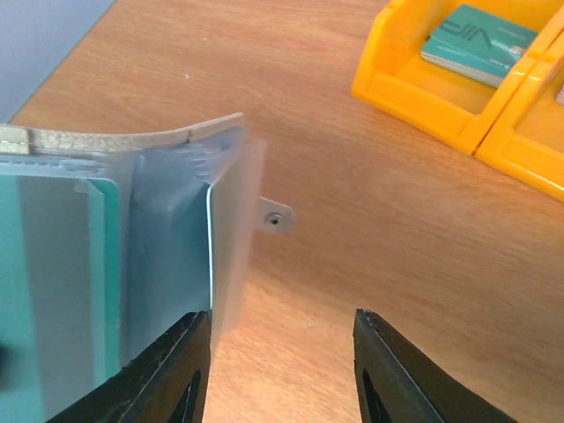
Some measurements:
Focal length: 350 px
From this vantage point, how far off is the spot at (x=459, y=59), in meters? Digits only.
0.325
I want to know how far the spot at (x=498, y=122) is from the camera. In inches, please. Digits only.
9.9
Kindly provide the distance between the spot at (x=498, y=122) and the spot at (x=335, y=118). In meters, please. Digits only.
0.143
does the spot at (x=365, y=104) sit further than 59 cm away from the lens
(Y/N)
N
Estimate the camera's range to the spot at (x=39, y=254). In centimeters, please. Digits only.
7.4
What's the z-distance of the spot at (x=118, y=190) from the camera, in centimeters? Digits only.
7.4
